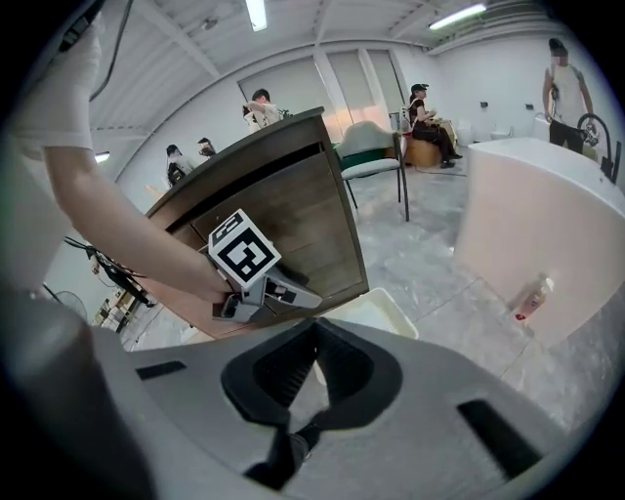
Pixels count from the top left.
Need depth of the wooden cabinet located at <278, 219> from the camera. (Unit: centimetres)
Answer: 36.3
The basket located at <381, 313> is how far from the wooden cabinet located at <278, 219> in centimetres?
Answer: 55.7
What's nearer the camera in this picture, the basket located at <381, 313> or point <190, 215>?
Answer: point <190, 215>
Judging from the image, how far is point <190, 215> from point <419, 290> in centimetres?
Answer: 94.9
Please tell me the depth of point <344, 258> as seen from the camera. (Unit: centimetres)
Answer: 47.6
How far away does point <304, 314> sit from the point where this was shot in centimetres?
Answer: 61.8
